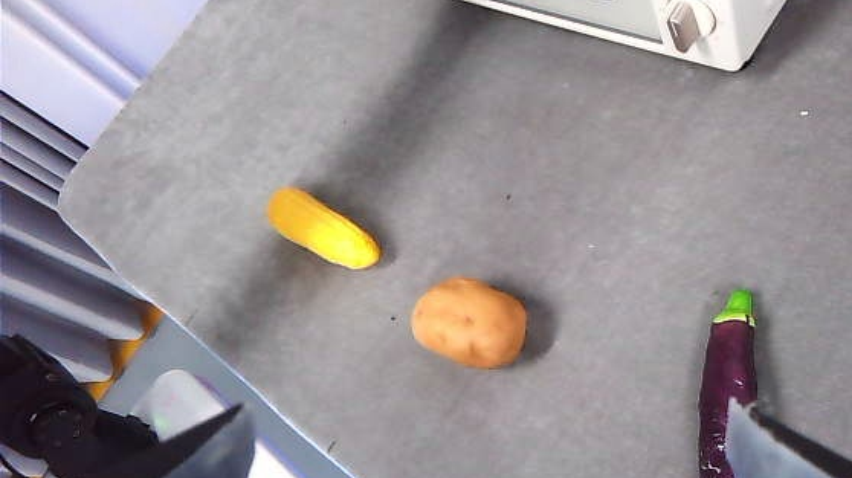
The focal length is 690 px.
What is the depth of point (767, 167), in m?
0.494
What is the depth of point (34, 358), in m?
0.514
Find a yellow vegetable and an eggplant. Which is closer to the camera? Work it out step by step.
Yellow vegetable: pixel (322, 226), depth ≈ 59.1 cm
Eggplant: pixel (715, 455), depth ≈ 40.0 cm
Compare the depths: 40.0 < 59.1
Closer: eggplant
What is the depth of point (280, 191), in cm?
62.8
